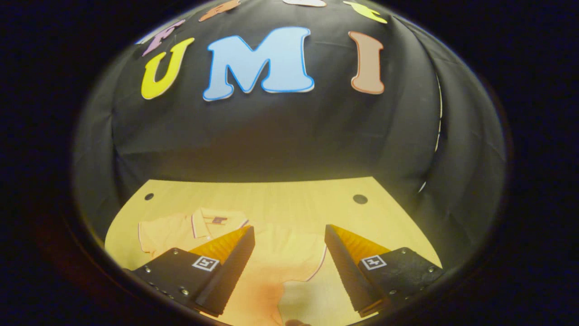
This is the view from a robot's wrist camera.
**Question:** Measure the straight-line distance from the surface at [211, 82] to the surface at [196, 169]. Reply in plain English.
**Answer:** From the surface at [211, 82] to the surface at [196, 169] it is 44.2 cm.

**Question:** depth of the table @ [280, 199]
Reply in plain English.
**Answer:** The distance between the lens and the table @ [280, 199] is 49.7 cm.

**Question:** Please report the distance between the lens and the surface at [216, 187]. Reply in plain English.
**Answer:** Looking through the camera, the surface at [216, 187] is about 56.1 cm away.

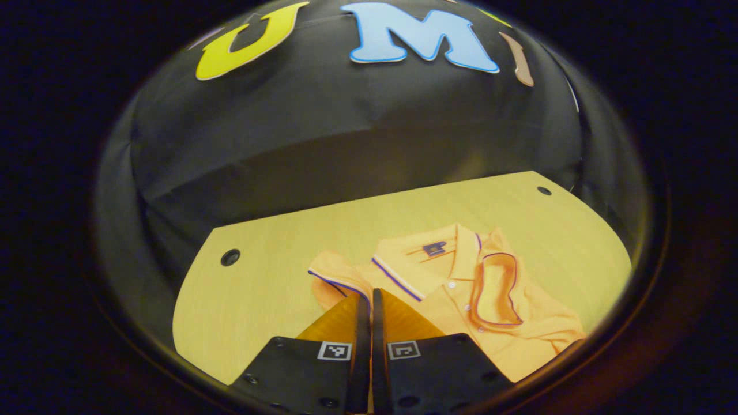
**Question:** Measure the straight-line distance from the orange polo shirt @ [461, 305] to the wooden table @ [259, 288]. Reply in plain English.
**Answer:** From the orange polo shirt @ [461, 305] to the wooden table @ [259, 288] it is 30.0 cm.

**Question:** depth of the orange polo shirt @ [461, 305]
Reply in plain English.
**Answer:** The distance between the lens and the orange polo shirt @ [461, 305] is 17.9 cm.

**Question:** Please report the distance between the lens and the wooden table @ [259, 288]. Reply in plain English.
**Answer:** Looking through the camera, the wooden table @ [259, 288] is about 24.0 cm away.

